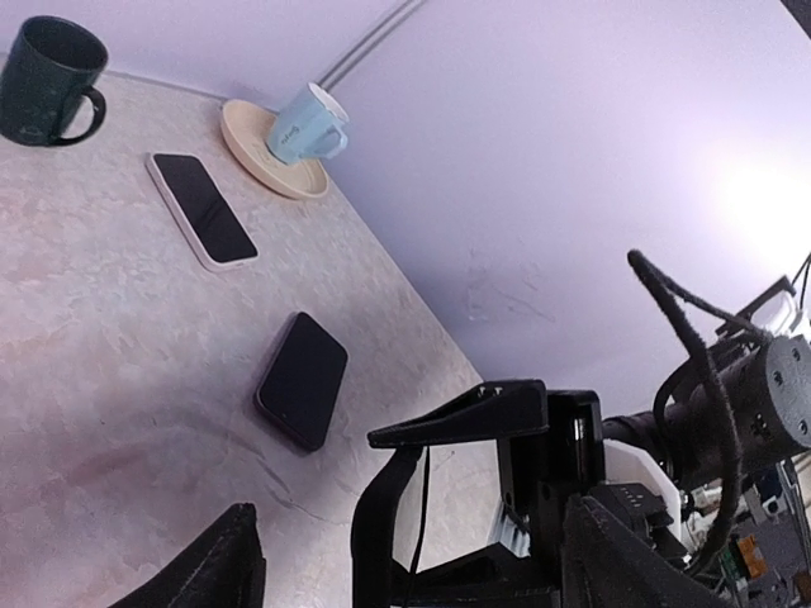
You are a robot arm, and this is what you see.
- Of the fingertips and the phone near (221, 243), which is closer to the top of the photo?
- The phone near (221, 243)
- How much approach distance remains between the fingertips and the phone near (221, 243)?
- 31.9 cm
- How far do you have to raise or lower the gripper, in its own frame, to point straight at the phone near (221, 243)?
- Down: 3.5 cm
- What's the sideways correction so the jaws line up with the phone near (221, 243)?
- Left: 17.5 cm
